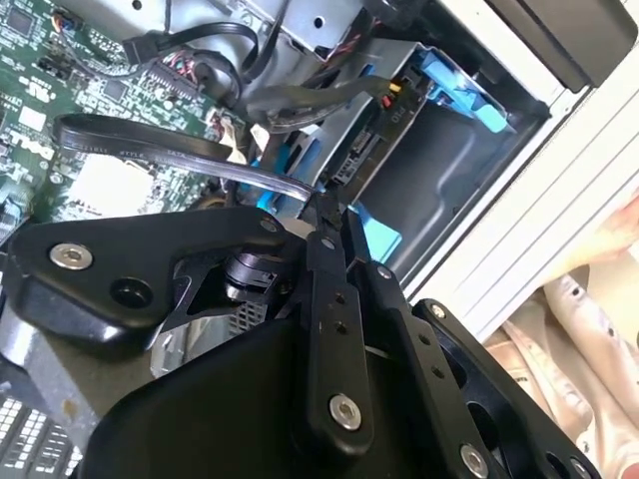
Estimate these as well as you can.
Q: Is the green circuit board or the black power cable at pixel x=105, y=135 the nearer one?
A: The black power cable.
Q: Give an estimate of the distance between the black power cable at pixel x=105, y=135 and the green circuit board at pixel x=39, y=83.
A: Approximately 182 mm.
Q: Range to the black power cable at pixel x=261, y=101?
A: Approximately 128 mm.
